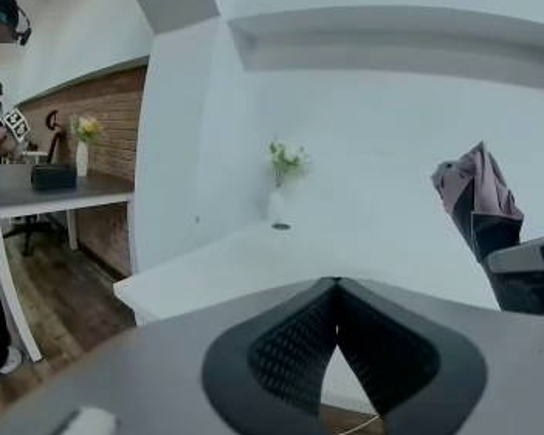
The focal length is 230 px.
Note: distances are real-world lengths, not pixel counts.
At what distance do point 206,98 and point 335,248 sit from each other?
2.091 ft

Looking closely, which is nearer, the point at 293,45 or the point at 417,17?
the point at 417,17

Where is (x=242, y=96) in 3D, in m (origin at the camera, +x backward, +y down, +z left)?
(-0.867, -0.473, 0.135)

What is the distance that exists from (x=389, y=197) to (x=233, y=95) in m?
0.69

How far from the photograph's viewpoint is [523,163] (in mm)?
450

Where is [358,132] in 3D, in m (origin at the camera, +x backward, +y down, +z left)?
(-0.689, -0.276, -0.279)

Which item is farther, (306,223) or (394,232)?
(306,223)

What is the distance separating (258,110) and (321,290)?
0.87 meters

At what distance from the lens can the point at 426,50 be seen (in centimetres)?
51.1

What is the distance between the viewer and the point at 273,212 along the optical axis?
82.4cm

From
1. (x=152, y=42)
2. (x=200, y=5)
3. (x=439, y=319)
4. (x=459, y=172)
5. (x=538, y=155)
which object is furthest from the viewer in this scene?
(x=152, y=42)

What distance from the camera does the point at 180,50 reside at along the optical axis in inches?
30.09

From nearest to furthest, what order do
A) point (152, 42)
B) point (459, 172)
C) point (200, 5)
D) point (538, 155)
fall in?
point (459, 172), point (538, 155), point (200, 5), point (152, 42)

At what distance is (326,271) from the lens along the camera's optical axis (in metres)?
0.53

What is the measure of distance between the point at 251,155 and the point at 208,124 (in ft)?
0.68

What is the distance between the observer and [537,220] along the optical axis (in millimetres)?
462

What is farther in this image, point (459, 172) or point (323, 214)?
point (323, 214)

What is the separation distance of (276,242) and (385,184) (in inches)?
15.21

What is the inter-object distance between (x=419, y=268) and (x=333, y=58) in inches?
28.82

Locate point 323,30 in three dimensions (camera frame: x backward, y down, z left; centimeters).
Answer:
(-64.2, -65.8, -15.1)

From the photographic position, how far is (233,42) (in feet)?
2.42

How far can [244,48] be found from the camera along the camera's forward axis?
2.601 ft

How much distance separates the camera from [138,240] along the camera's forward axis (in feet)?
3.49
